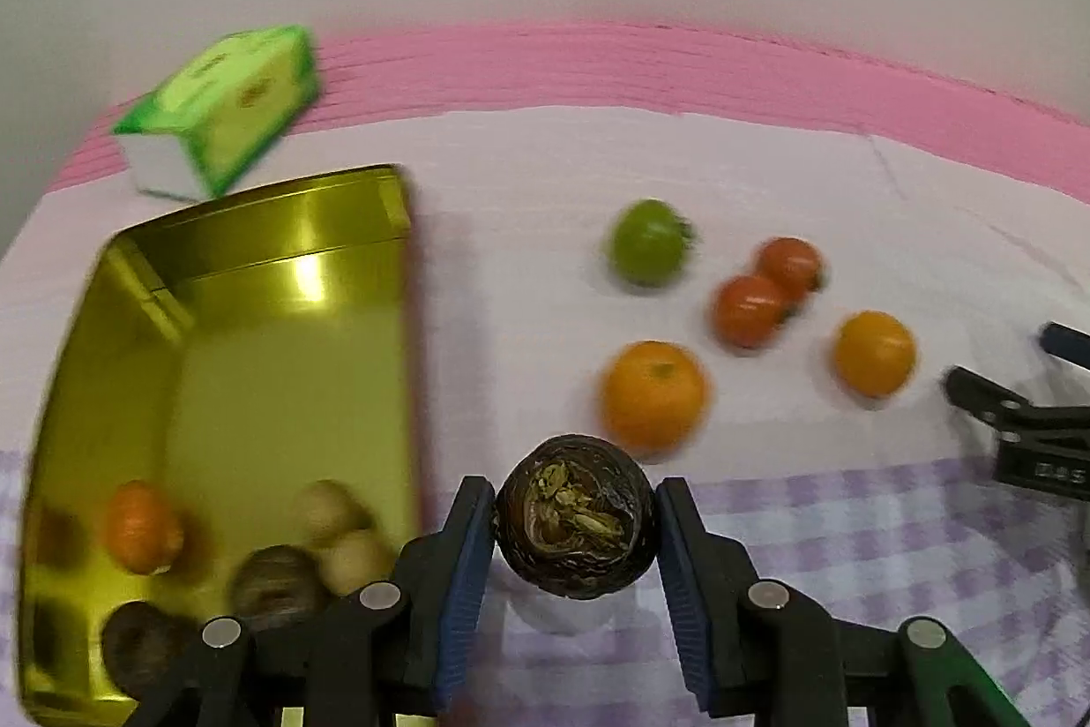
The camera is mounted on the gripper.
Input: Check which of the green tissue pack and the smaller orange is farther from the camera.
Output: green tissue pack
Input: Checking: how far is the dark wrinkled fruit from my camera right now in centimetres? Leave out the unit.
Output: 10.4
Input: What's the minimum gripper opening that fits around the green tomato in centimetres? Leave out the unit.
Output: 3.8
Input: The gold tin — depth in centimetres? Leave out the unit.
Output: 22.4
Input: Compute the norm of the vector from the green tissue pack at (226, 116) to the green tomato at (647, 241). In centimetres, please. Leave out the unit.
Output: 27.3
